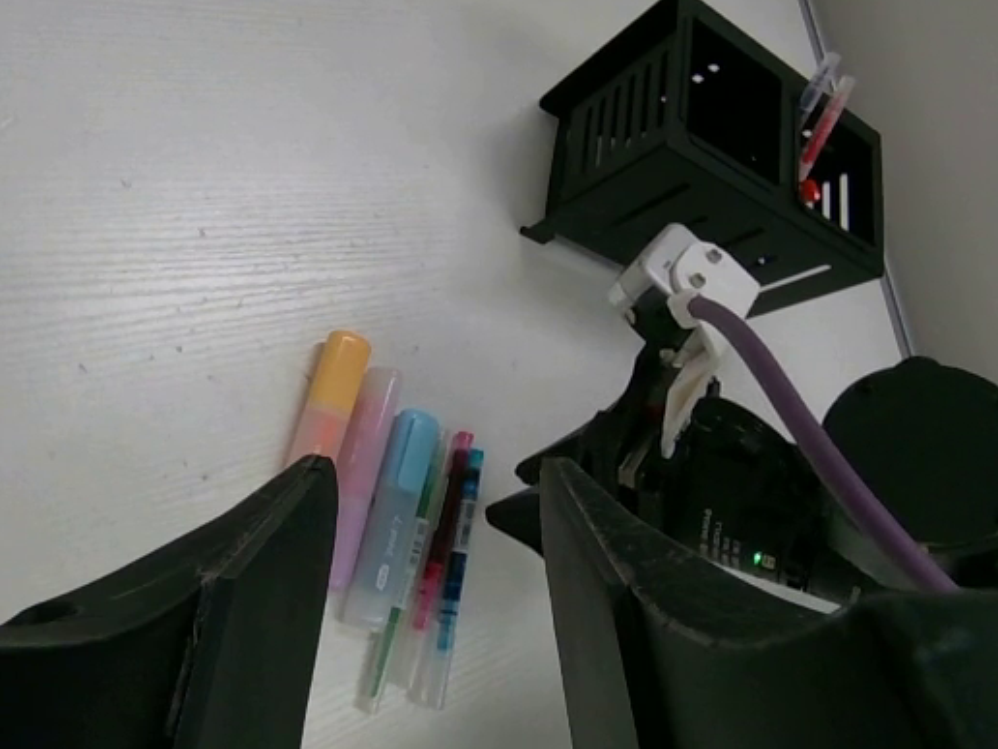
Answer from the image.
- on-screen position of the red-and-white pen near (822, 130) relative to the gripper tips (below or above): above
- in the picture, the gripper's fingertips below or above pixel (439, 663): above
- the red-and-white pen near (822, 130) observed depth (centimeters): 45.3
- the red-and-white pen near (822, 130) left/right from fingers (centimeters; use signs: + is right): 22.3
